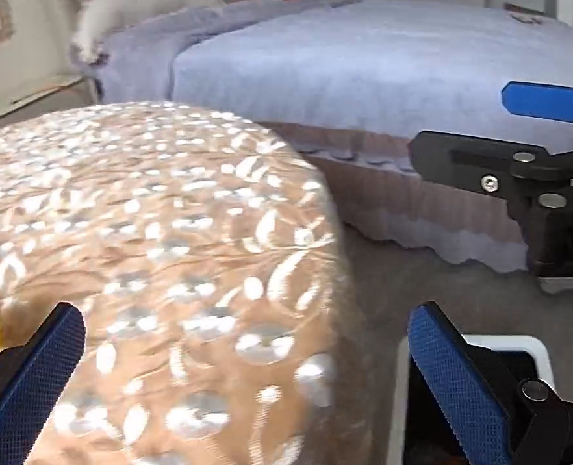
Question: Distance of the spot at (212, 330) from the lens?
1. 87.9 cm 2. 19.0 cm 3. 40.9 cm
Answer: 2.

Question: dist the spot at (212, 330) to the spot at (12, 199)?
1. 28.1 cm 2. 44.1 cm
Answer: 1.

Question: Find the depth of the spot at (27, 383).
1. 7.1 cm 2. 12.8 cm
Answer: 1.

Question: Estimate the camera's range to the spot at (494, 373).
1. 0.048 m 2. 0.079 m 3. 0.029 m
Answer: 2.

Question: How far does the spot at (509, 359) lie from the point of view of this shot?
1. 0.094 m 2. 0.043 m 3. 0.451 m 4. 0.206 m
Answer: 3.

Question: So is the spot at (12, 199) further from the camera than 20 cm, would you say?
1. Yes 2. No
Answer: 1.

